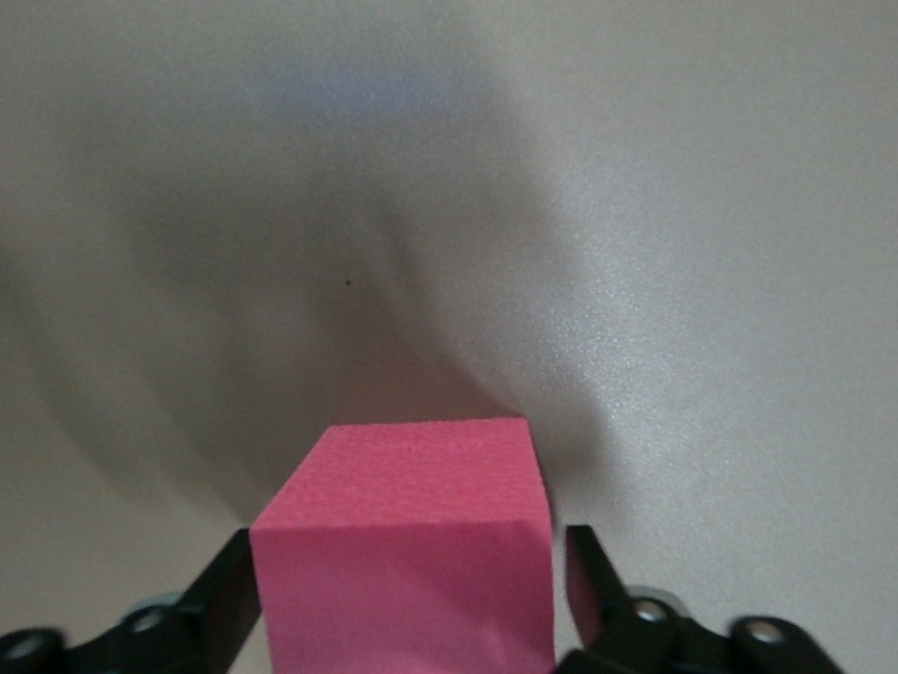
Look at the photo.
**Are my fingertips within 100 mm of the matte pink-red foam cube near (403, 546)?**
Yes.

